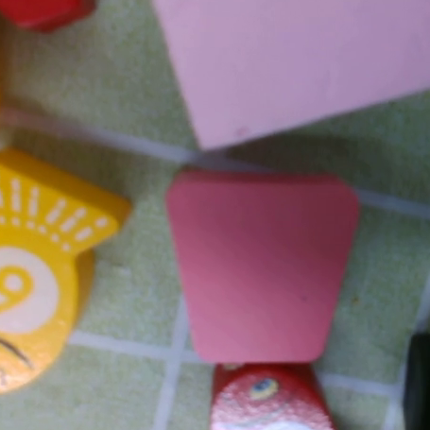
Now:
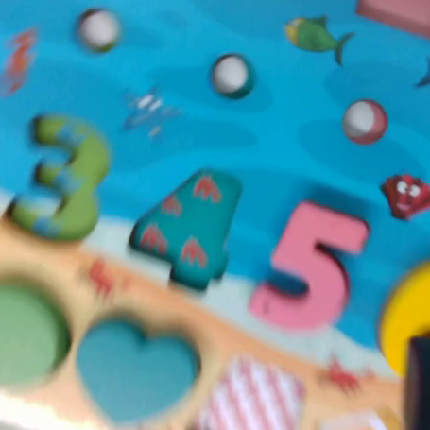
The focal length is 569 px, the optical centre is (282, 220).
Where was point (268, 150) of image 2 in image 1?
out of view
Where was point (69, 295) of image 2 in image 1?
out of view
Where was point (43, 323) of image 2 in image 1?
out of view
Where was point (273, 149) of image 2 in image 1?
out of view
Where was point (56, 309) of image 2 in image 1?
out of view
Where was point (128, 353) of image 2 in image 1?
out of view
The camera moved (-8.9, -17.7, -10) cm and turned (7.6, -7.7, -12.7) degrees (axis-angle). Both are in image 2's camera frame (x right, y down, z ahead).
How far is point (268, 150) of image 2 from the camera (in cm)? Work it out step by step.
In image 1: out of view, so can't triangulate
Depth by eye ≈ 17.5 cm
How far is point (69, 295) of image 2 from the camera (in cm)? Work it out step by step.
In image 1: out of view, so can't triangulate
Depth by eye ≈ 19.0 cm
